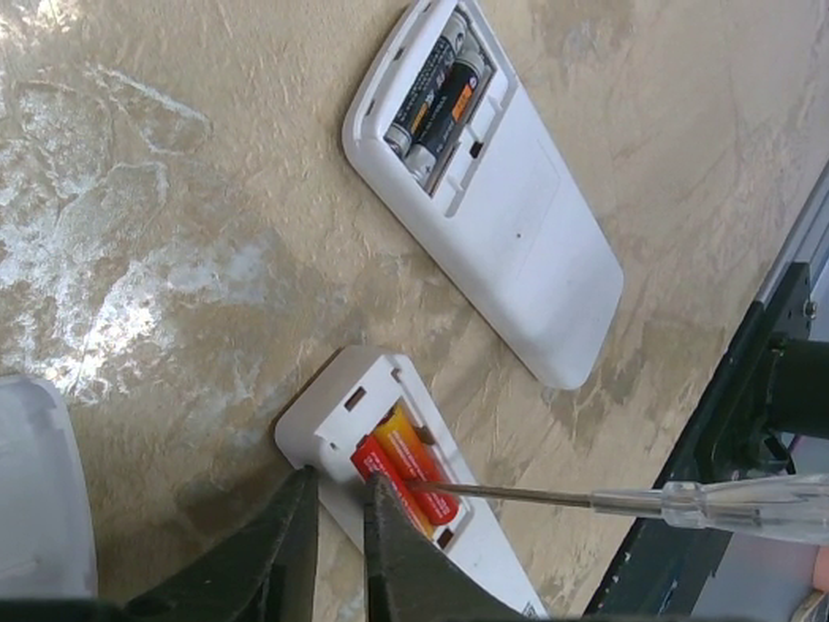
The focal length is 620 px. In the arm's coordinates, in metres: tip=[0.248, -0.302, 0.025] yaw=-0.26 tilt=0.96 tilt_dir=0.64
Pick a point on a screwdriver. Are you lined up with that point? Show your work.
Screwdriver: pixel (823, 510)
Spot straight below the gripper: (339, 486)
Gap right in the picture ≈ 0.025 m
Gap up in the picture ≈ 0.012 m (as if seen from straight overhead; perspective puts the point's pixel below the landing spot)
Picture right, in the arm's axes = (cos(yaw), sin(yaw)) = (cos(-0.26), sin(-0.26)) = (0.966, -0.257)
Picture up, in the arm's axes = (-sin(yaw), cos(yaw)) = (0.257, 0.966)
Move = gap right × picture right + gap up × picture up = 0.025 × (0.966, -0.257) + 0.012 × (0.257, 0.966) = (0.027, 0.005) m
Target = tip + move = (0.248, -0.302) + (0.027, 0.005) = (0.275, -0.297) m
Distance to move = √(0.027² + 0.005²) = 0.027 m
Lined up (within 0.02 m)? 0.027 ≥ 0.02, so no
